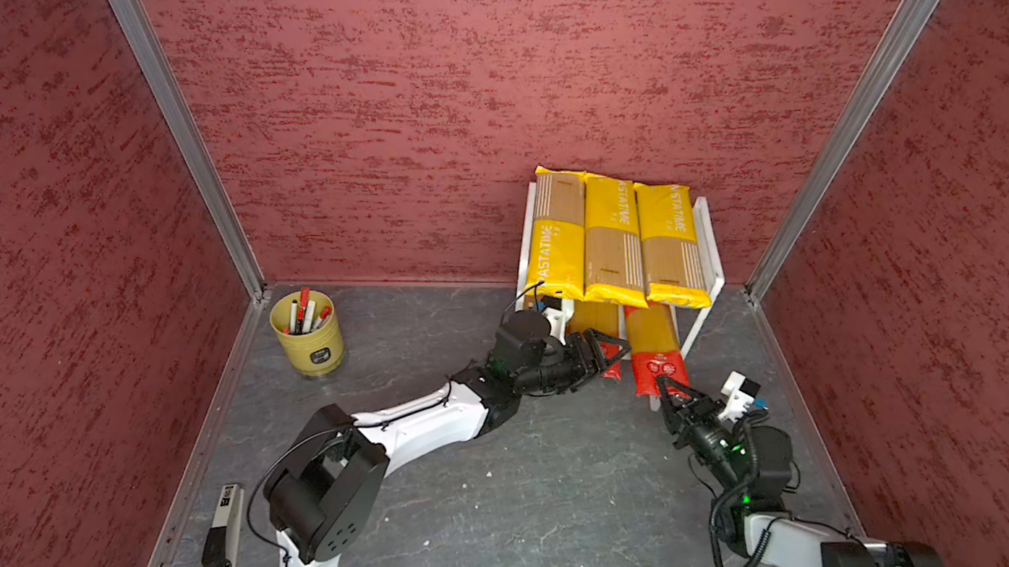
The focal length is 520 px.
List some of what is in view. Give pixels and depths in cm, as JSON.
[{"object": "yellow chopstick holder cup", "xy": [305, 325], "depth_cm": 101.7}]
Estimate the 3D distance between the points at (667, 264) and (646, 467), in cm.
38.8
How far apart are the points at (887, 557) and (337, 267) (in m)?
1.101
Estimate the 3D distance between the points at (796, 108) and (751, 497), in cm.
69.6
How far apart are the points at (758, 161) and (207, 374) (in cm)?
117.5
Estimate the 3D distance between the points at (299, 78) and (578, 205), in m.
0.521
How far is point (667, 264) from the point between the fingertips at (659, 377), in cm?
18.3
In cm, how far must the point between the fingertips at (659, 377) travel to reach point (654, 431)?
20.0
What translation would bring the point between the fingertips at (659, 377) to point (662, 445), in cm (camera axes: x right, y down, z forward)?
5.3, 13.9, 13.8
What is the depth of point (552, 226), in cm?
81.8
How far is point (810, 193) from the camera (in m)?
1.046
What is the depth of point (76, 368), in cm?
72.0
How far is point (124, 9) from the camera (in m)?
0.791
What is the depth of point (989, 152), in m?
0.702
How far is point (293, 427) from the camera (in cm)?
99.4
